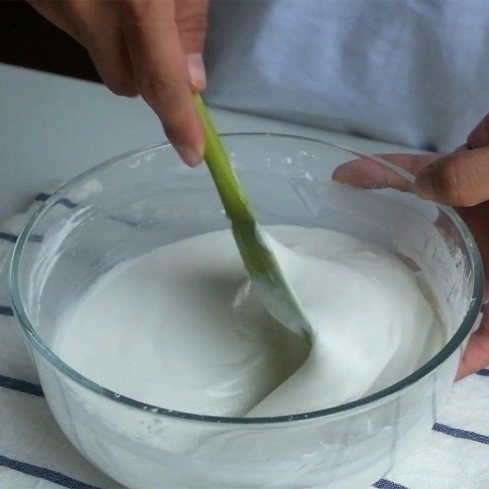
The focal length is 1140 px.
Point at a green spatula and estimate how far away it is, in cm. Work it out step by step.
Location: (250, 235)
Endpoints: (194, 96), (309, 343)
Size in the image = sqrt((309 - 194)^2 + (343 - 96)^2) = 272 px
Actual size: about 14.5 cm
Distance from the camera = focal length * actual size / size in the image = 1140 * 14.5 / 272 = 60.8 cm
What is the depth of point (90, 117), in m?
0.846
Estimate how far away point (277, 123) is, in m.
0.844
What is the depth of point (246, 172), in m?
0.720
